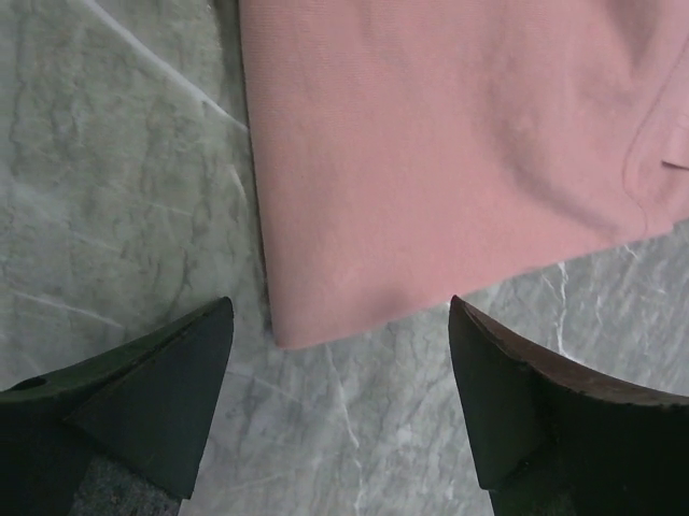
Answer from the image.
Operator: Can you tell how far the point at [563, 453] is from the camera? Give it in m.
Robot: 0.07 metres from the camera.
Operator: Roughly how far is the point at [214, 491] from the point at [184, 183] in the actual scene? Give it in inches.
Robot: Estimated: 5 inches.
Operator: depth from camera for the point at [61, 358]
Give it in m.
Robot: Depth: 0.13 metres.
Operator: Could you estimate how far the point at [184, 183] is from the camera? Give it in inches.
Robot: Estimated at 5 inches.
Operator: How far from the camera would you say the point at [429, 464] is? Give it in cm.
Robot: It's about 25 centimetres away.
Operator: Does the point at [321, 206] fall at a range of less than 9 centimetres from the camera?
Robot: no
